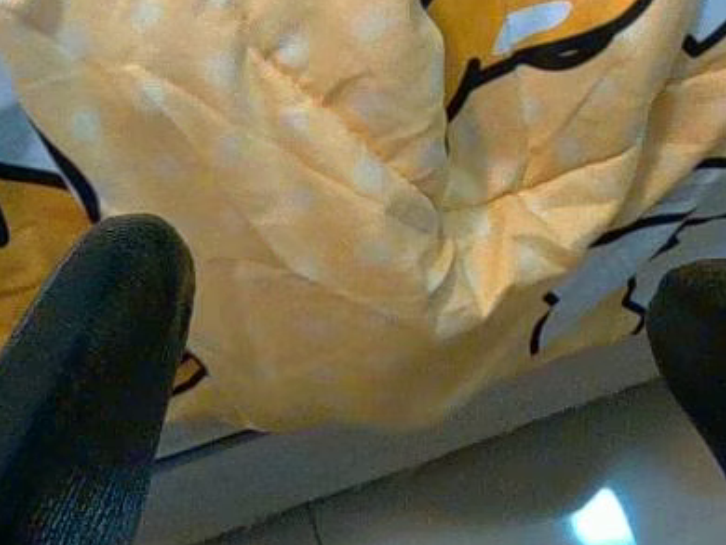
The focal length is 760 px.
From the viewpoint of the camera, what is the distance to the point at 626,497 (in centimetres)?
75.7

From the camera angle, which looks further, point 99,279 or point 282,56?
point 282,56

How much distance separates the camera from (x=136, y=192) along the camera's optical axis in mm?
270

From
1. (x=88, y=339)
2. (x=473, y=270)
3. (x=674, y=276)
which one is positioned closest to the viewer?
(x=88, y=339)

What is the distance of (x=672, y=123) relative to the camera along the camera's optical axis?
335 millimetres

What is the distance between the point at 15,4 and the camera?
0.799 feet

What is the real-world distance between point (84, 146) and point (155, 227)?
0.613ft

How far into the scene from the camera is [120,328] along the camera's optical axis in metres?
0.076

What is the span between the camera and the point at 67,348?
0.069 metres

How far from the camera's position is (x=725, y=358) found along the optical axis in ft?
0.293

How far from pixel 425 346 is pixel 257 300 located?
0.068 metres

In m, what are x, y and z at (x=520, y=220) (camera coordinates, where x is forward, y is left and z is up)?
(0.309, -0.064, 0.021)

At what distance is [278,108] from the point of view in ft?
0.818

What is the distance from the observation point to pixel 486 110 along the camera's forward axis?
308 millimetres

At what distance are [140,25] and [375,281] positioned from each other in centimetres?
11.9

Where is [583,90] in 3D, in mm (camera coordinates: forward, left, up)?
(306, -90, 75)

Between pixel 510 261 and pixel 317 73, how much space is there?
4.38 inches

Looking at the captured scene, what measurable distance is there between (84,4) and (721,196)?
348 mm

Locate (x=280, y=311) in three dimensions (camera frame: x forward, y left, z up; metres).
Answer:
(0.297, 0.032, -0.015)

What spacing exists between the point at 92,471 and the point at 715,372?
2.79 inches

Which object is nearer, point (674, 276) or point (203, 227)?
point (674, 276)

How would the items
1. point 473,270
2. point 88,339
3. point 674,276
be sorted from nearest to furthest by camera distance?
point 88,339
point 674,276
point 473,270

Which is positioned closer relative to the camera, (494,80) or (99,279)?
(99,279)
